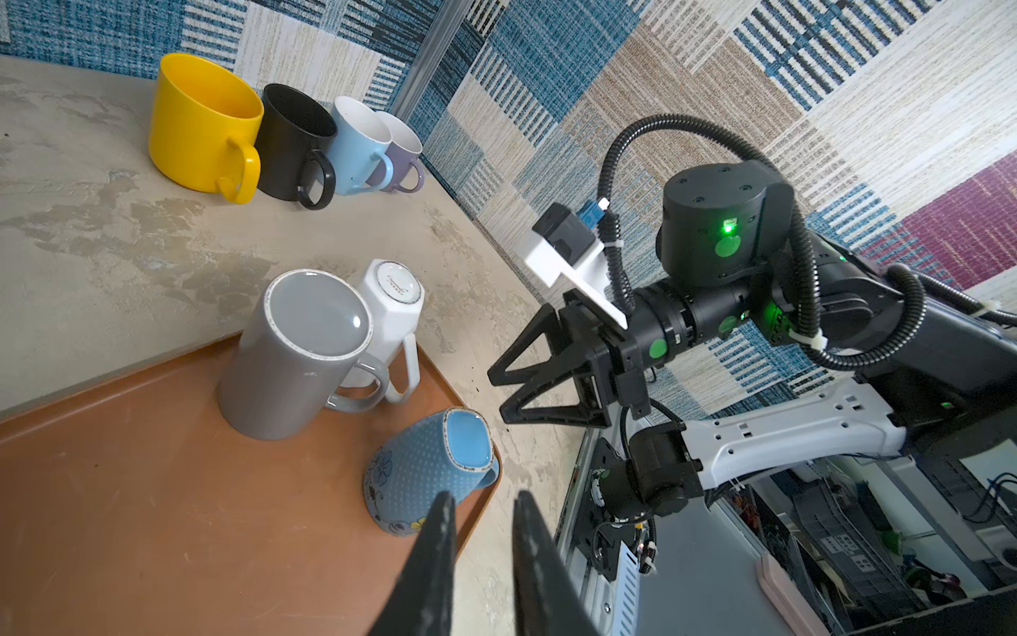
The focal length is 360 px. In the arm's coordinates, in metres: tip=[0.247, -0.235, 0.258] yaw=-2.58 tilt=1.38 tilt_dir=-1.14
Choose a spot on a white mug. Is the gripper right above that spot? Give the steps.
White mug: at (390, 288)
Where the gripper would land: (485, 512)
Offset right in the picture ≈ -0.014 m
Offset up in the picture ≈ 0.216 m
Picture right, in the arm's axes = (cos(yaw), sin(yaw)) = (cos(-2.58), sin(-2.58)) = (-0.846, -0.533)
Picture up, in the arm's axes = (-sin(yaw), cos(yaw)) = (0.533, -0.846)
Move = offset right × picture right + offset up × picture up = -0.014 × (-0.846, -0.533) + 0.216 × (0.533, -0.846) = (0.127, -0.175) m
Goal = tip + move = (0.247, -0.235) + (0.127, -0.175) = (0.374, -0.410) m
Distance to move = √(0.127² + (-0.175)²) = 0.216 m
Lined up (within 0.02 m)? 0.216 ≥ 0.02, so no
